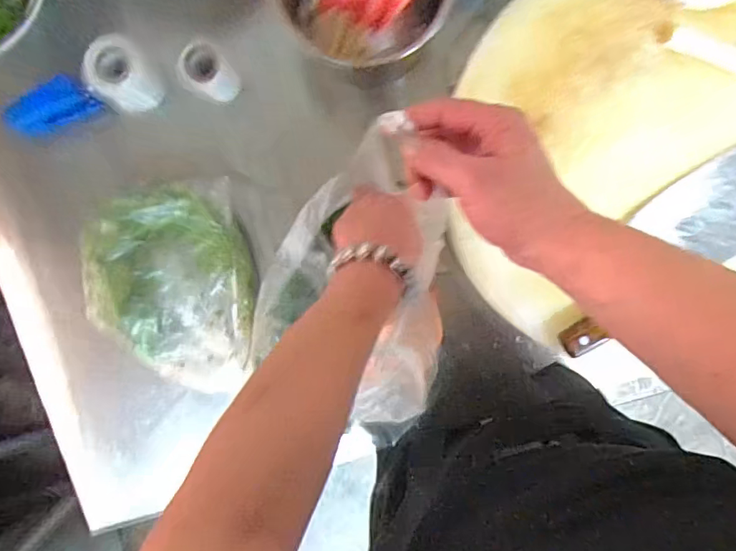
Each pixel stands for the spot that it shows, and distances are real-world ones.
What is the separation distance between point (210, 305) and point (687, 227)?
20.69 inches

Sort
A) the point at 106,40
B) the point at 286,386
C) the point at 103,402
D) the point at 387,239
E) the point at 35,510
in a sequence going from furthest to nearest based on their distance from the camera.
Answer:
the point at 35,510 → the point at 103,402 → the point at 106,40 → the point at 387,239 → the point at 286,386

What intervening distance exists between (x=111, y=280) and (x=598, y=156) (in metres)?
0.557

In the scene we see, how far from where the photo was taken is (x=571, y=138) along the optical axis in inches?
20.85

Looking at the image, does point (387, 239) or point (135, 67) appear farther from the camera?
point (135, 67)

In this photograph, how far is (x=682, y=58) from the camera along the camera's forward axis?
1.643 ft

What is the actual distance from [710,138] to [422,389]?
1.366 feet

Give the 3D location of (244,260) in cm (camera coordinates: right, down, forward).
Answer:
(-14.4, -1.7, 56.8)

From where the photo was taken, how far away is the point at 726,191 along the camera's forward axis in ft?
1.686

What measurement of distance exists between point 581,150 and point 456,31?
0.204m

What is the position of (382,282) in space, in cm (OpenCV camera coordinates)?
(1.2, 0.6, 41.1)

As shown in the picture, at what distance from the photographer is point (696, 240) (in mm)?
509

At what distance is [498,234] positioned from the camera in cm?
31.5

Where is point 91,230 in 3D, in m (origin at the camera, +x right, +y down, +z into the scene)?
(-0.304, -0.049, 0.534)

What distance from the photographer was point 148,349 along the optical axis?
0.561 m

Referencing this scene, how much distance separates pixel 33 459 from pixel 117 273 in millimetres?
795

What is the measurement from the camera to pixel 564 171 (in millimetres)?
539

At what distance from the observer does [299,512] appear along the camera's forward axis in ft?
0.997

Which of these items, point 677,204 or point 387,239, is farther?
point 677,204

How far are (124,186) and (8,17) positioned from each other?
0.239 m

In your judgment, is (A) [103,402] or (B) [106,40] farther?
(A) [103,402]

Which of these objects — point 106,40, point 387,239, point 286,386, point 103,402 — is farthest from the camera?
point 103,402

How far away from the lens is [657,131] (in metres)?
0.532
